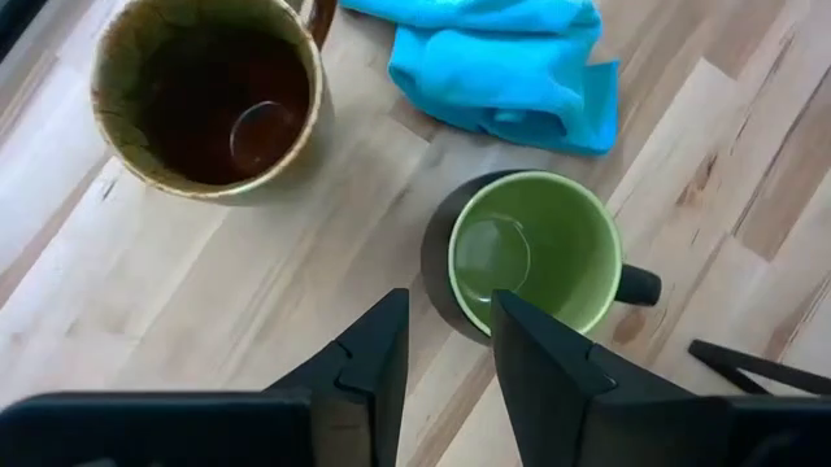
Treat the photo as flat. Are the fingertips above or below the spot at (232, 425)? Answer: above
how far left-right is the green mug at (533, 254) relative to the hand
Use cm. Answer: 6.9 right
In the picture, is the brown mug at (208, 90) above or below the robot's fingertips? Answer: above
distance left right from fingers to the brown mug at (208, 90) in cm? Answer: 13.9 left
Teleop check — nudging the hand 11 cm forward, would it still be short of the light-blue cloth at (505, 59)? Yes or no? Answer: yes
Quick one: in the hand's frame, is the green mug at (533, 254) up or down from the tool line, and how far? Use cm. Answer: 5.7 down
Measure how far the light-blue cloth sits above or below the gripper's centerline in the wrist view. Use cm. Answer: 7.1 up
